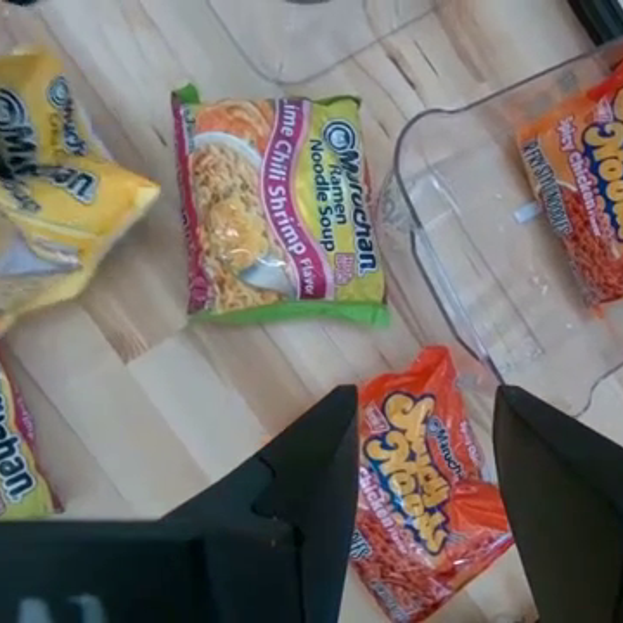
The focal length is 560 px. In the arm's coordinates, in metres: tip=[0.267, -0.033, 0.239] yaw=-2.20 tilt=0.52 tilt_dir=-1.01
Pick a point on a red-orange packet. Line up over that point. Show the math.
Red-orange packet: pixel (424, 485)
Where the gripper would land: (312, 390)
Gap right in the image ≈ 0.060 m
Gap up in the image ≈ -0.052 m
Image right, in the arm's axes = (cos(yaw), sin(yaw)) = (cos(-2.20), sin(-2.20)) = (-0.589, -0.808)
Image up, in the arm's axes = (-sin(yaw), cos(yaw)) = (0.808, -0.589)
Move = gap right × image right + gap up × image up = 0.060 × (-0.589, -0.808) + (-0.052) × (0.808, -0.589) = (-0.077, -0.018) m
Goal = tip + move = (0.267, -0.033) + (-0.077, -0.018) = (0.190, -0.051) m
Length of the move = √((-0.077)² + (-0.018)²) = 0.079 m
Lined up to begin with (within 0.02 m)? 0.079 ≥ 0.02, so no
